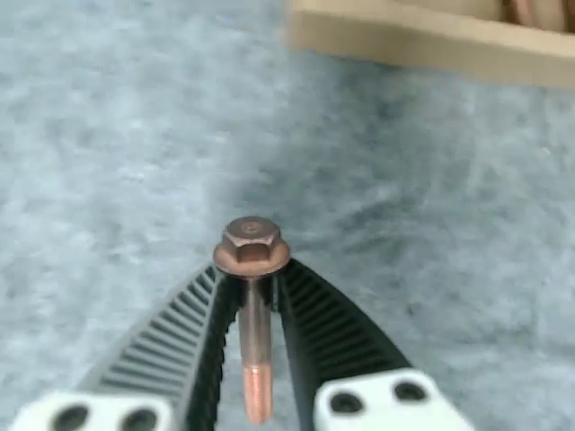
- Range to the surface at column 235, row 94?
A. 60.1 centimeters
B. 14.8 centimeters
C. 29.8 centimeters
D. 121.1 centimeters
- B
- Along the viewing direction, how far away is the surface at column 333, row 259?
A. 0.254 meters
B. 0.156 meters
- B
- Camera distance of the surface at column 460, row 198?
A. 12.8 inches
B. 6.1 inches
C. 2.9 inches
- B
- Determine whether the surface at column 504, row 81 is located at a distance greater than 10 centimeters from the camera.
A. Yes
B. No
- A
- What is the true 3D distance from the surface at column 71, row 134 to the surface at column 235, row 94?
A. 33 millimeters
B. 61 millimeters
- B
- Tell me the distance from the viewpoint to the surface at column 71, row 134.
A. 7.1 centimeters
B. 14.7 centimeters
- B
